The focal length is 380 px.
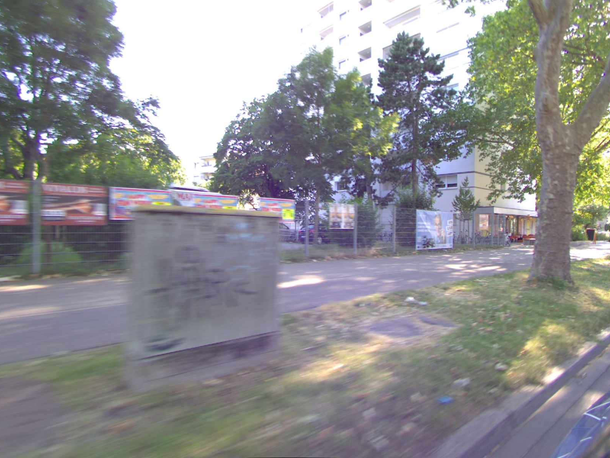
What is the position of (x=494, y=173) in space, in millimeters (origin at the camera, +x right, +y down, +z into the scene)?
(14841, -4213, 30207)

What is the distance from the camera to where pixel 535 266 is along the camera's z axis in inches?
325

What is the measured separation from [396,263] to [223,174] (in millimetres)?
22286

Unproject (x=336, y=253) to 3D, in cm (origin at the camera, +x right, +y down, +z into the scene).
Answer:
(107, 84, 1324)

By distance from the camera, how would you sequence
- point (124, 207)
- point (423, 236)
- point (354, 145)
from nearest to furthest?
point (124, 207), point (354, 145), point (423, 236)

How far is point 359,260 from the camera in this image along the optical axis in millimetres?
12380

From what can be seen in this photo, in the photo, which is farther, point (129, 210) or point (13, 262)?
point (129, 210)

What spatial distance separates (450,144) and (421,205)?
12.1 metres

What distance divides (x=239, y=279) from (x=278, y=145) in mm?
8493

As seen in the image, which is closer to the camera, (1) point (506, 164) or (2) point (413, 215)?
(2) point (413, 215)

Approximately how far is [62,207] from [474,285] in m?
8.75

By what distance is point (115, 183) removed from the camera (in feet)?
30.2

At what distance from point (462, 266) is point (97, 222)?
1017 cm

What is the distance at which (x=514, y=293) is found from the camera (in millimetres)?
7170

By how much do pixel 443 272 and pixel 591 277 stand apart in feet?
12.2

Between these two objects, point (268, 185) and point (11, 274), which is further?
point (268, 185)

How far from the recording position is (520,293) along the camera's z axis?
7.16 metres

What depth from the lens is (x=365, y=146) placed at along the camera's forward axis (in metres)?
16.6

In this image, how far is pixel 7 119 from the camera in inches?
336

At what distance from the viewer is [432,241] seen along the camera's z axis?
17368 mm

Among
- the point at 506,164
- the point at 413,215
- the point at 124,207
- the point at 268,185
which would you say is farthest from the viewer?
the point at 268,185

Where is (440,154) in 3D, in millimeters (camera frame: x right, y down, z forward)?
(10842, -5793, 30731)

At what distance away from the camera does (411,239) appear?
2011 cm
